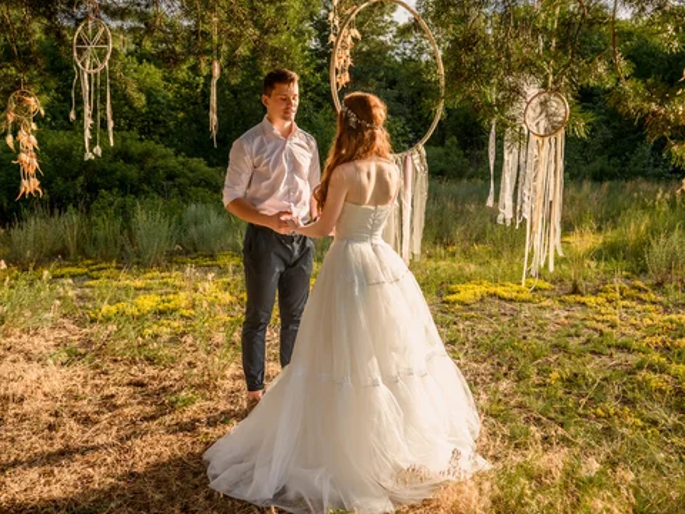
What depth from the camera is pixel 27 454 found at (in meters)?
3.08

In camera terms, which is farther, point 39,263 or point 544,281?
point 39,263

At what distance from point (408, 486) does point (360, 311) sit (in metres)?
0.73

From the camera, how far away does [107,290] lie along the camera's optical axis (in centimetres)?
616

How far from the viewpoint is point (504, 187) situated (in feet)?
11.1

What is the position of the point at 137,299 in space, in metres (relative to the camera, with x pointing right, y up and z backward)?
(-1.89, -0.39, -5.76)

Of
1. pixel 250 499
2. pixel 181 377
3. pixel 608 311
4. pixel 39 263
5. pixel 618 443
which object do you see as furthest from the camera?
pixel 39 263

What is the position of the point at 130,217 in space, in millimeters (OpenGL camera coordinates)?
(-3182, 589, -9357)

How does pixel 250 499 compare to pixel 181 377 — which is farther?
pixel 181 377

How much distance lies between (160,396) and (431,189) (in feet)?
32.4

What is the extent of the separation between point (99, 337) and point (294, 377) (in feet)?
8.45

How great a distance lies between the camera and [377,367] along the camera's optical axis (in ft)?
8.72

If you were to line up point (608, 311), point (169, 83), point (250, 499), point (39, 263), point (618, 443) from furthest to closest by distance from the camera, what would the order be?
point (169, 83) > point (39, 263) > point (608, 311) > point (618, 443) > point (250, 499)

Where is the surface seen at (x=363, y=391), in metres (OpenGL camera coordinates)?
(0.09, -0.56, -2.61)

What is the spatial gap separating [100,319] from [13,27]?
238cm

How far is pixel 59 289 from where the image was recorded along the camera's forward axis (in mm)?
5200

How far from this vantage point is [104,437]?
326cm

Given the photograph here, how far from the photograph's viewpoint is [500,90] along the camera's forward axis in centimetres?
287

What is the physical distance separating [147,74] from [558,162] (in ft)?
45.3

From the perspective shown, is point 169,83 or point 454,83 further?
point 169,83

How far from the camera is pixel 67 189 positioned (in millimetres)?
10141

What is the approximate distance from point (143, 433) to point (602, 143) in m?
16.4

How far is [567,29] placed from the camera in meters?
2.91
